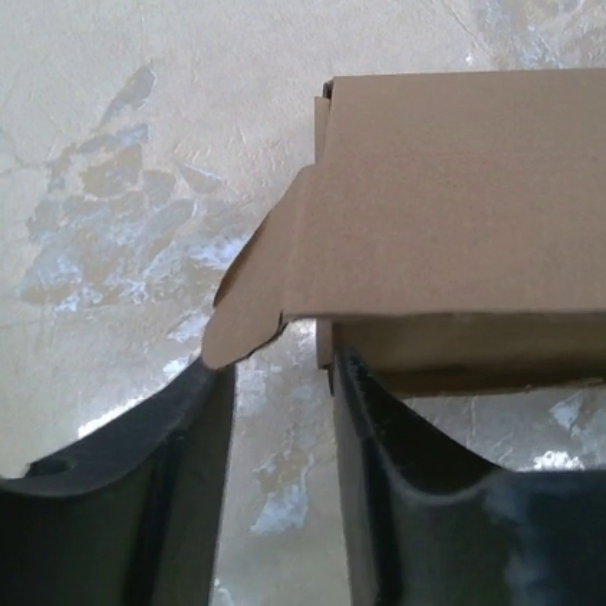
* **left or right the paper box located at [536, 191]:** Right.
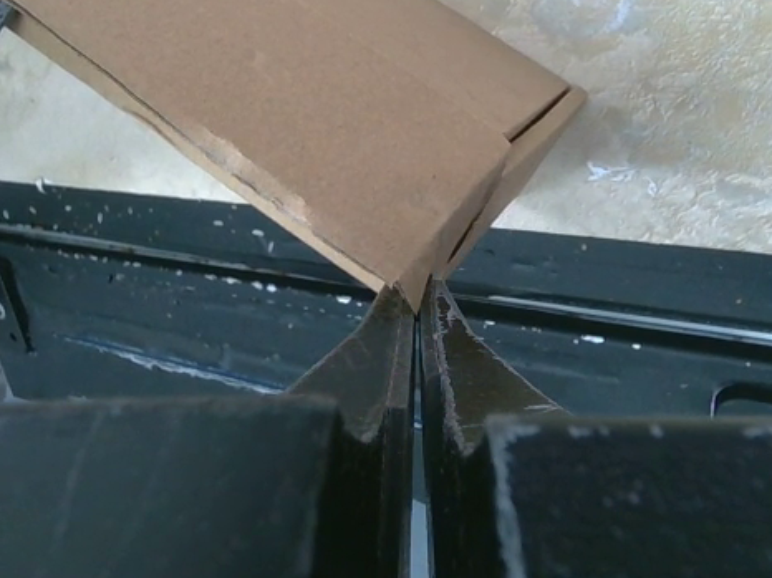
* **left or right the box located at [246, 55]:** Left.
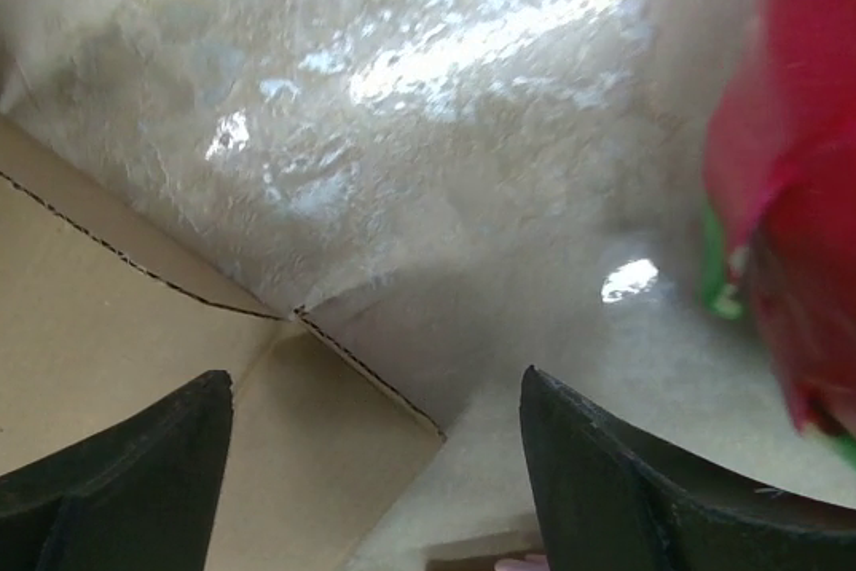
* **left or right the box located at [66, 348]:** Left.
